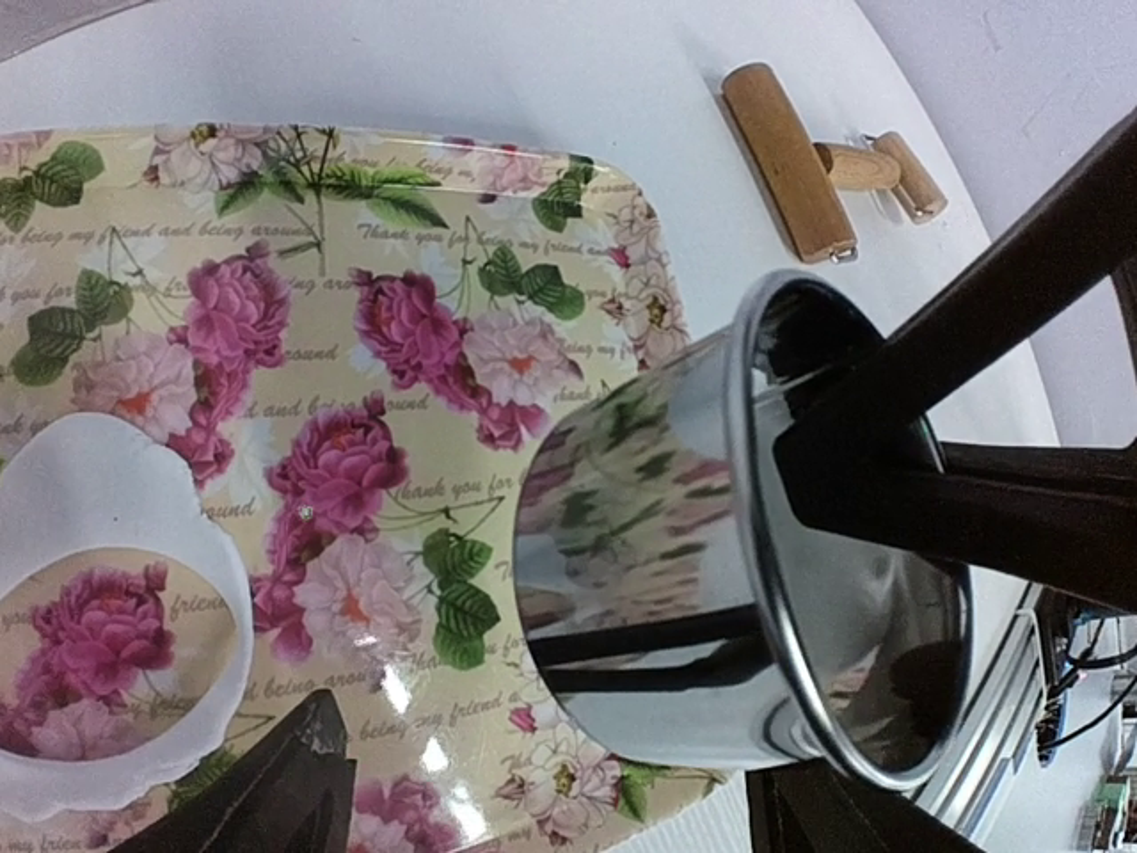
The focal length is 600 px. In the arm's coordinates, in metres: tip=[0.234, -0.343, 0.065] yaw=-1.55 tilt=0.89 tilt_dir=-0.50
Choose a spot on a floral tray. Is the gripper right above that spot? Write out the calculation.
Floral tray: pixel (352, 320)
Going straight down, the gripper lands at: (435, 679)
Offset right in the picture ≈ -0.027 m
Offset up in the picture ≈ 0.093 m
Picture right, in the arm's axes = (cos(yaw), sin(yaw)) = (cos(-1.55), sin(-1.55)) = (0.021, -1.000)
Picture up, in the arm's axes = (-sin(yaw), cos(yaw)) = (1.000, 0.021)
Move = offset right × picture right + offset up × picture up = -0.027 × (0.021, -1.000) + 0.093 × (1.000, 0.021) = (0.092, 0.029) m
Goal = tip + move = (0.234, -0.343) + (0.092, 0.029) = (0.326, -0.314) m
Length of the move = √(0.092² + 0.029²) = 0.096 m
Lined up (within 0.02 m)? 0.096 ≥ 0.02, so no
